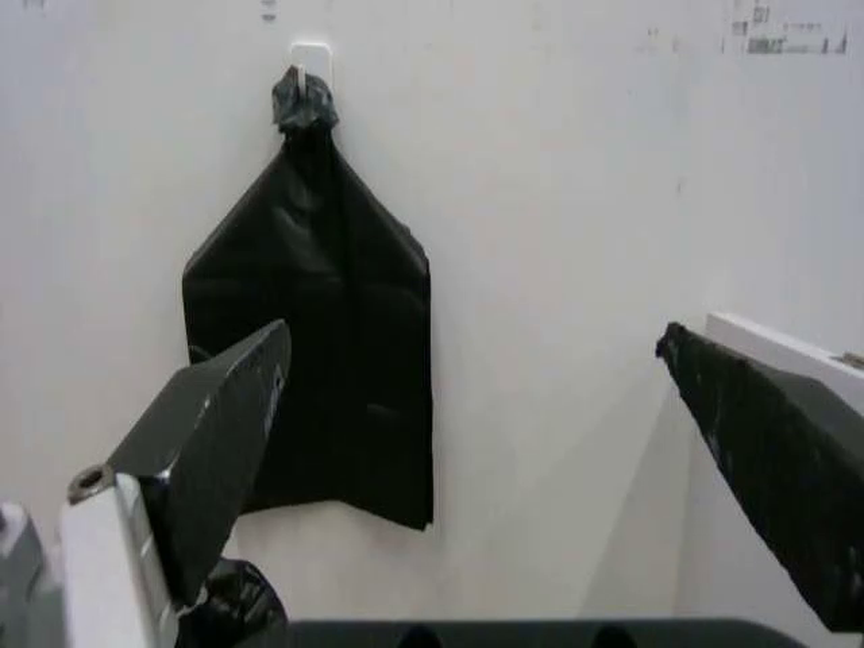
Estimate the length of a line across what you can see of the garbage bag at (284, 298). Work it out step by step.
Physical size ~ 29.2 cm
Edges: (184, 300), (430, 297)
Apparent size = sqrt((430 - 184)**2 + (300 - 297)**2) = 246 px
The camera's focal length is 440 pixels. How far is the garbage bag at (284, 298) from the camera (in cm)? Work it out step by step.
Depth = focal length * physical size / apparent size = 440 * 29.2 / 246 = 52.2 cm
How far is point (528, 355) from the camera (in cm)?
57.5
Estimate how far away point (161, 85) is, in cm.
53.6
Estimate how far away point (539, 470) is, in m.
0.600
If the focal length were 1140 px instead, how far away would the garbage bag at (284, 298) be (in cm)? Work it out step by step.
Depth = focal length * physical size / apparent size = 1140 * 29.2 / 246 = 135.3 cm
